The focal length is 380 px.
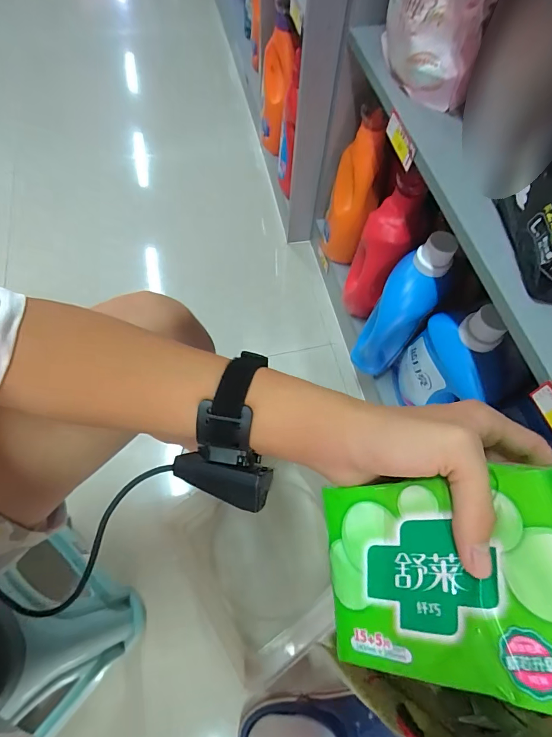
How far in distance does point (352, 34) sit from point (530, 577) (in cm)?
83.9

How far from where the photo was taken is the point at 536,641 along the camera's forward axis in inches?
7.07

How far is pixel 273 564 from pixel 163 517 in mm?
235

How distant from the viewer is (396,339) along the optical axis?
27.96 inches

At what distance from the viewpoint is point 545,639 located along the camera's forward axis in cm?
17.7

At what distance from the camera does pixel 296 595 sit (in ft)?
2.391

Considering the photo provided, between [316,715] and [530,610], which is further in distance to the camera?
[316,715]

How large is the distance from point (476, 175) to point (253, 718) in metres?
0.949

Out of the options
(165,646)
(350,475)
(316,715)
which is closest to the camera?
(350,475)

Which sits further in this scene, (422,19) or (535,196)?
(422,19)

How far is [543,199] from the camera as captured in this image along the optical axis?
0.391 m

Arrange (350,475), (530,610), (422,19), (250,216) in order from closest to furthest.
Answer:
(530,610) → (350,475) → (422,19) → (250,216)

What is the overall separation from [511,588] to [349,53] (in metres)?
0.833

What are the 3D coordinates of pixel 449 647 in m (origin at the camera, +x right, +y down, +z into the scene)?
(0.092, 0.148, 0.203)

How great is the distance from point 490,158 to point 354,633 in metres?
0.671

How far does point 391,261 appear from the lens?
74.8cm

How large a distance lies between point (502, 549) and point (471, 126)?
2.019 ft

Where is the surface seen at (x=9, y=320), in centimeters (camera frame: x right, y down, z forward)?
(-17.1, -3.1, 24.5)

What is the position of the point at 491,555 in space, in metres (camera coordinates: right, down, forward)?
(0.114, 0.099, 0.202)

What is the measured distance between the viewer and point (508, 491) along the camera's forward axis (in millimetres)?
197

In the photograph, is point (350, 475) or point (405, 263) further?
point (405, 263)

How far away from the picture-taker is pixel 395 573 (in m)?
0.226

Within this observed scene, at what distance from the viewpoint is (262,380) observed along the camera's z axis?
25.2 cm
